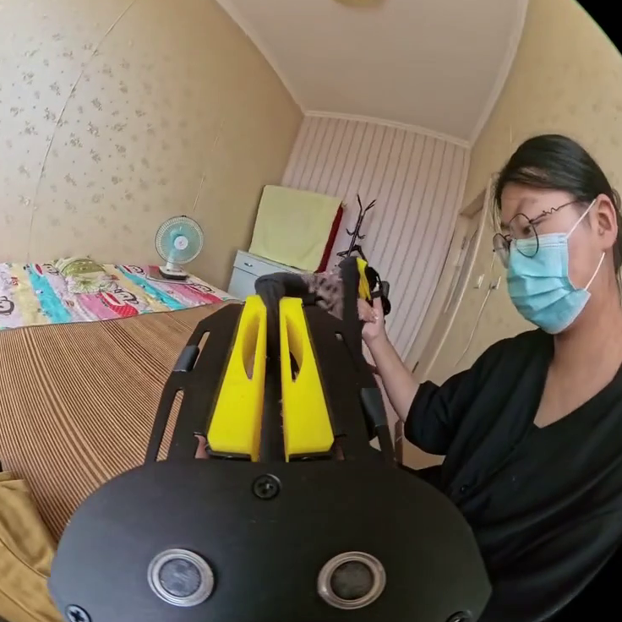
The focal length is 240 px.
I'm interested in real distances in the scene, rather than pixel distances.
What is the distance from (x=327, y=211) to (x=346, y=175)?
0.583 metres

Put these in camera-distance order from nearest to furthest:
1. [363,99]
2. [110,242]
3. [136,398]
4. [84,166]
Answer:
1. [136,398]
2. [84,166]
3. [110,242]
4. [363,99]

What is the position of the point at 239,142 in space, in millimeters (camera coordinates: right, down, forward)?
(-644, -1636, 1893)

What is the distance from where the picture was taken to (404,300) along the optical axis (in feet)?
8.408

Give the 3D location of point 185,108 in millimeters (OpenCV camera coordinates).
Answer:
(-914, -1577, 1263)

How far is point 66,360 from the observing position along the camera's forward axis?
492mm

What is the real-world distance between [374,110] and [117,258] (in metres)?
2.974

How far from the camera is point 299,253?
2476 millimetres

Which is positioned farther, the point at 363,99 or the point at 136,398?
the point at 363,99

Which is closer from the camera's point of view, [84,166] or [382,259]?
[84,166]

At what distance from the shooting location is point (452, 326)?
1.863 m

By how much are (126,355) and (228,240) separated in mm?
1914

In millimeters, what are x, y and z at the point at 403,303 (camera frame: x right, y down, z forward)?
(1031, -74, 2573)

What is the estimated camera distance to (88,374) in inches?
19.94

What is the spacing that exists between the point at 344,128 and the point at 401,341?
2.608 metres

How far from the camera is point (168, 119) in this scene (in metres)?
1.205

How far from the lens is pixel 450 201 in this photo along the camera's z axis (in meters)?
2.243

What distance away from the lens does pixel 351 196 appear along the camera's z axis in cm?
249.7

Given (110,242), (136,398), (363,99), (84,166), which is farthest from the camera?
(363,99)

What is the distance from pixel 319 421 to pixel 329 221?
2499 millimetres

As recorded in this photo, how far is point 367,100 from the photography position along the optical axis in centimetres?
195.2

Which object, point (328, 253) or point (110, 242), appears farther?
point (328, 253)

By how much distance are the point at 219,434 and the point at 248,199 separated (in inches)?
105.31
